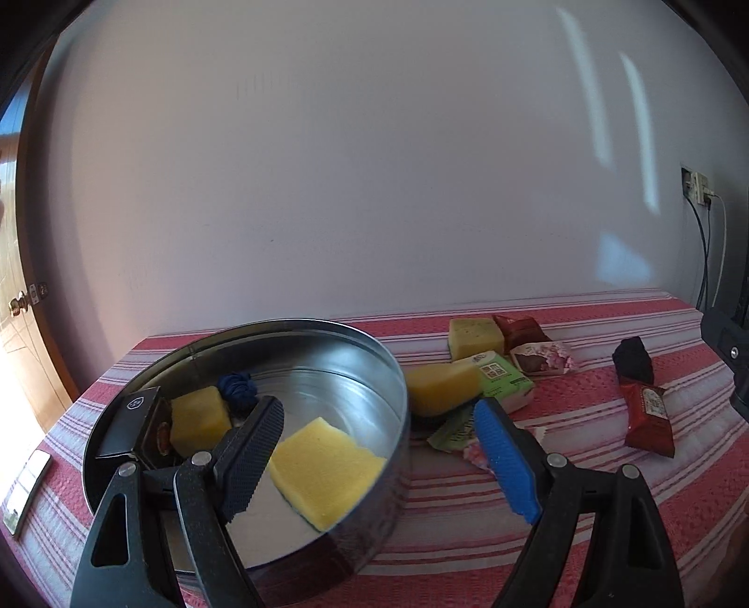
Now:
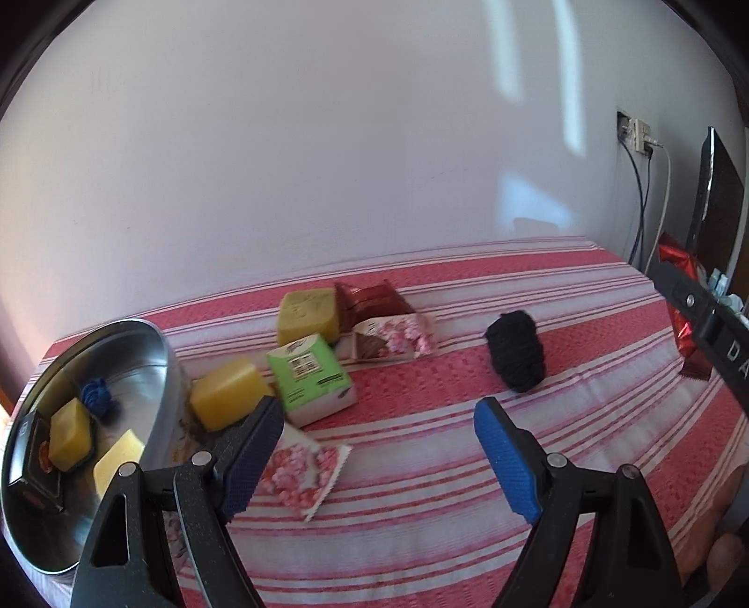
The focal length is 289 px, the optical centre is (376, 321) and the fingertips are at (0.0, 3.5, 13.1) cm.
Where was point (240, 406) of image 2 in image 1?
[459, 395]
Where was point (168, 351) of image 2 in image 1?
[383, 348]
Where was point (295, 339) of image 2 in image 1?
[475, 353]
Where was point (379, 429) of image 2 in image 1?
[552, 421]
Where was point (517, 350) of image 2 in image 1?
[638, 364]
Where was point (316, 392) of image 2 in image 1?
[511, 389]
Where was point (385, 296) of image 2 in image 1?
[534, 327]
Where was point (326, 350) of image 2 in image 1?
[505, 361]
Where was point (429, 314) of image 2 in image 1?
[563, 344]
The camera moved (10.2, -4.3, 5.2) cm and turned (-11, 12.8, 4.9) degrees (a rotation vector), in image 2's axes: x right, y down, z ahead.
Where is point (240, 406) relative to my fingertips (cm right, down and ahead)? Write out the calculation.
In image 1: (459, 395)
Lens distortion: too large to triangulate
Estimated depth ≈ 15.9 cm
Right of the camera ≈ -8.4 cm
Down from the camera ≈ 5.3 cm
From the fingertips = (right, down, depth) - fingertips = (-8.4, 5.3, 15.9) - (0.0, 3.5, 13.1) = (-8.4, 1.8, 2.8) cm
Would the fingertips close on that exact spot? no
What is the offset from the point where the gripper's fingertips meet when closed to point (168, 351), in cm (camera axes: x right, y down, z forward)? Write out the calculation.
In image 1: (383, 348)
Lens distortion: too large to triangulate
Estimated depth ≈ 16.4 cm
Right of the camera ≈ -14.6 cm
Down from the camera ≈ 2.2 cm
From the fingertips = (right, down, depth) - fingertips = (-14.6, 2.2, 16.4) - (0.0, 3.5, 13.1) = (-14.6, -1.3, 3.3) cm
Would the fingertips close on that exact spot? no
